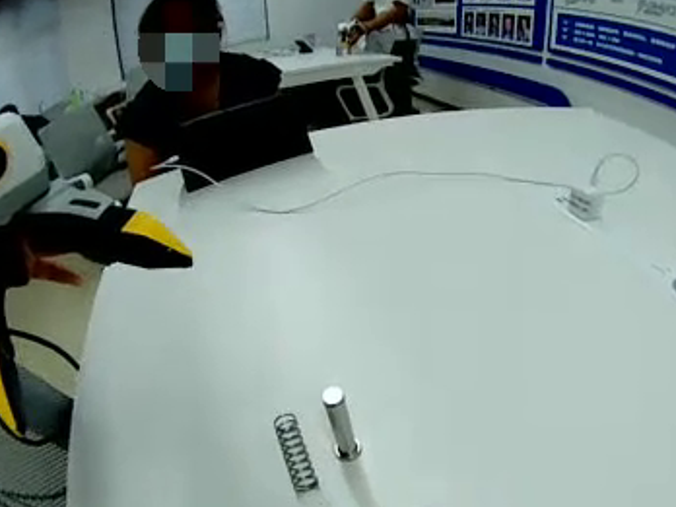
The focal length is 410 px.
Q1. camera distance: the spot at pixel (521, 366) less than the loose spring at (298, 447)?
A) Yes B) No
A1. B)

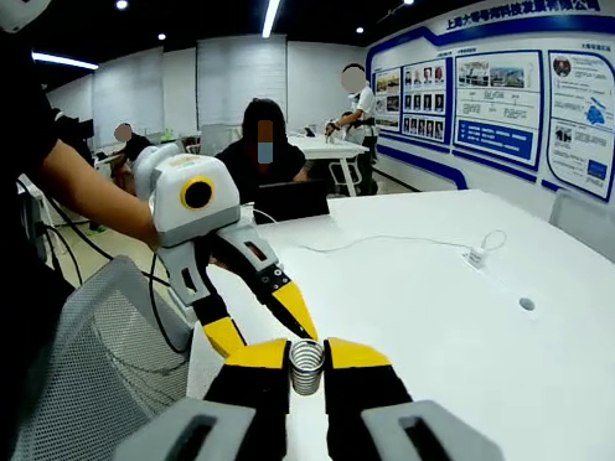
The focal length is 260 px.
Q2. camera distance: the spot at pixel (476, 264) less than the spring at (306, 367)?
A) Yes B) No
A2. B)

